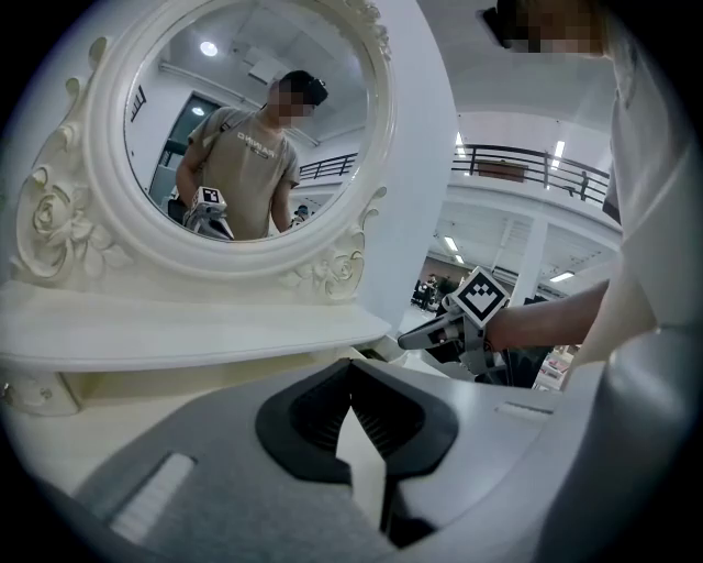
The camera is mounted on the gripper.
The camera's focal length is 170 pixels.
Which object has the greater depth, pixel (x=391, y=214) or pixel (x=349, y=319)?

pixel (x=391, y=214)

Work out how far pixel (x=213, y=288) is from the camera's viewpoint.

It's about 21.0 centimetres away.

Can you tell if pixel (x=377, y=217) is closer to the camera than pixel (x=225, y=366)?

no

